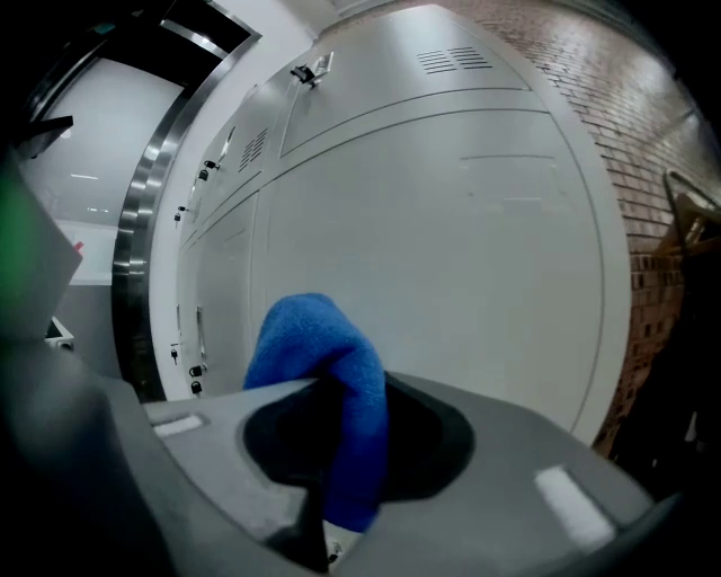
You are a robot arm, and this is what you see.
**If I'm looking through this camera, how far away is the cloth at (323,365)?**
8.7 centimetres

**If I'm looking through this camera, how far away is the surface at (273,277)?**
15.7 centimetres

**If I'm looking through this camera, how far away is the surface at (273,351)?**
8.6 centimetres

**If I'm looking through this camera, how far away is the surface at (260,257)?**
16.7 centimetres

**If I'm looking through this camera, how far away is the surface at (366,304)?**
11.3 centimetres

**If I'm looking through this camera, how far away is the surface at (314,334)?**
8.8 centimetres

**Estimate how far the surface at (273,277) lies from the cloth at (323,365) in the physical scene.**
11.0 centimetres

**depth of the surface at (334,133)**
13.0 centimetres

